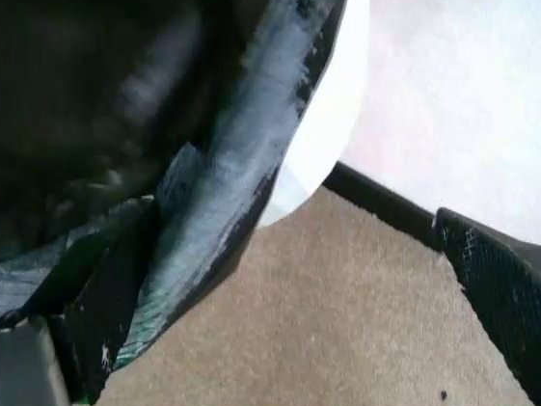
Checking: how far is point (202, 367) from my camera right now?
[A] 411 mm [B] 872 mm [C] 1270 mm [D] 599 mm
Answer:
A
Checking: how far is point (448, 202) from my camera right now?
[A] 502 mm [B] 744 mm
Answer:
A
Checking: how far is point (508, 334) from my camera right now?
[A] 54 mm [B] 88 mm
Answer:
B
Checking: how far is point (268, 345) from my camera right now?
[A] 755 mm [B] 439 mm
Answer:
B
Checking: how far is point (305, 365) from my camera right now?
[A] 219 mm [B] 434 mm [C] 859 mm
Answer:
B
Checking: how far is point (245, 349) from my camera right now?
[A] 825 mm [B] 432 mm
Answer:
B
